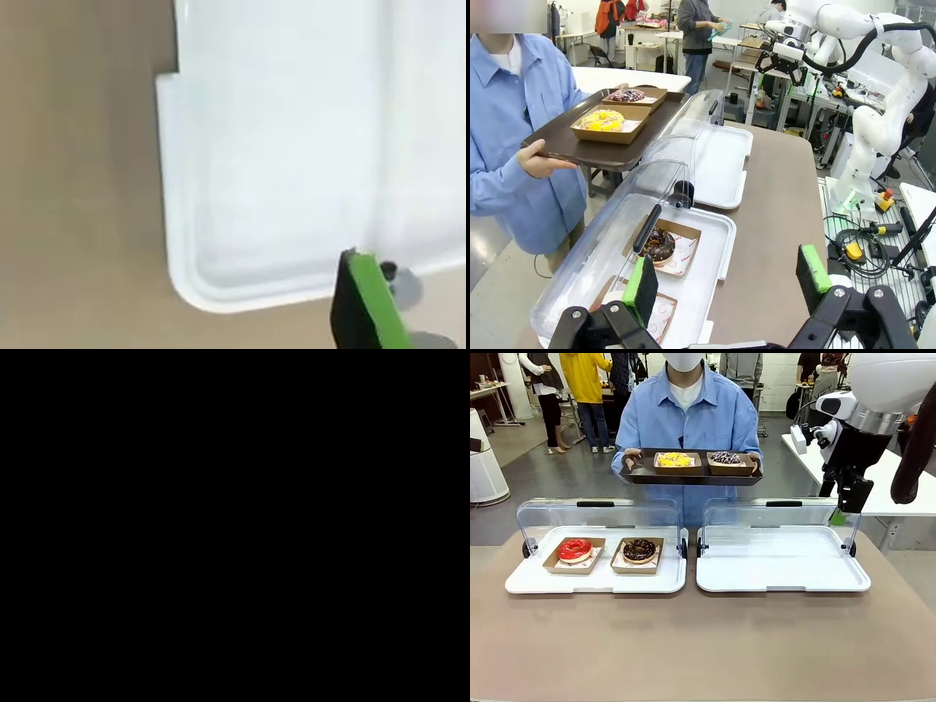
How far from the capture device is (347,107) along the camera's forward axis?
0.448 metres

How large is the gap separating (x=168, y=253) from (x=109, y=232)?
0.048 meters

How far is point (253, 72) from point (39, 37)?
145mm

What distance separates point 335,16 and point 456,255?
0.226 m

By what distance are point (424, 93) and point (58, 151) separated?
26.9cm

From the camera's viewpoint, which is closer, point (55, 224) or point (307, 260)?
point (55, 224)

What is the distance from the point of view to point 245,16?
40.6 cm

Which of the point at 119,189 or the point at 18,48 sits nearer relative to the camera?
the point at 18,48

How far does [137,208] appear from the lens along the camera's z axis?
0.455 m

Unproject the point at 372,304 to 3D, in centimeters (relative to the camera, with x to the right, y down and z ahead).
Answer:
(2.8, 2.6, 12.3)

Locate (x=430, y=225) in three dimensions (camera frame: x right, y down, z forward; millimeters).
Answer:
(162, 44, 505)

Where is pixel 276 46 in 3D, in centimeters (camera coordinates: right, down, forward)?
(3.0, -8.5, 41.9)

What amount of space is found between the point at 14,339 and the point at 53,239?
10.2 centimetres

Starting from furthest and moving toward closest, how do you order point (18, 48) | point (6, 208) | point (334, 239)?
point (334, 239) > point (6, 208) > point (18, 48)

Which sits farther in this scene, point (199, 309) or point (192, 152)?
point (199, 309)

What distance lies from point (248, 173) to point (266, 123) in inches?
1.53

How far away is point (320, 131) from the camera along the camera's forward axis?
451 mm

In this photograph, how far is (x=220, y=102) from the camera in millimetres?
426

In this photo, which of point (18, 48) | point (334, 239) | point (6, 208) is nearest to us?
point (18, 48)

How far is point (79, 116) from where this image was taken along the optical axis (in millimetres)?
417

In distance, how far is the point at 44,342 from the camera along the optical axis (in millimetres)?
488

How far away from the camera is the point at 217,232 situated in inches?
18.31

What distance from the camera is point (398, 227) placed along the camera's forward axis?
0.498 metres
